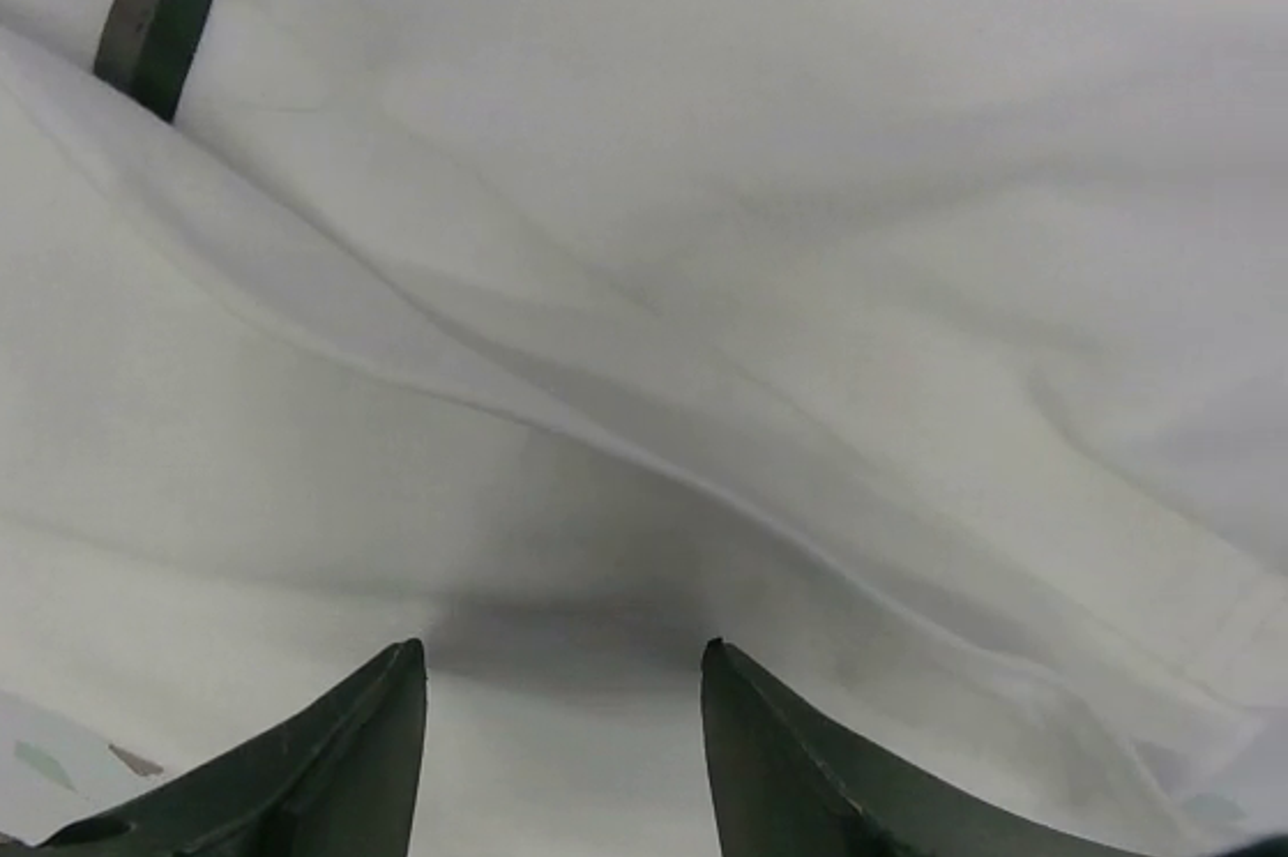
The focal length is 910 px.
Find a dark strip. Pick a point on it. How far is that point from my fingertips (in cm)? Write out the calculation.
Where the fingertips would meet: pixel (560, 662), depth ~ 14.9 cm
Dark strip: pixel (155, 44), depth ~ 11.4 cm
Ahead = object depth - fingertip depth = 11.4 - 14.9 = -3.5 cm
Right of the fingertips ~ -5.1 cm
Down from the fingertips ~ -8.3 cm
Distance = sqrt(ahead**2 + right**2 + down**2) = sqrt((-3.5)**2 + (-5.1)**2 + (-8.3)**2) = 10.4 cm
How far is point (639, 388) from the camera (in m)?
0.135
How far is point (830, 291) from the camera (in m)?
0.127
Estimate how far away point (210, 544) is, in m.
0.152
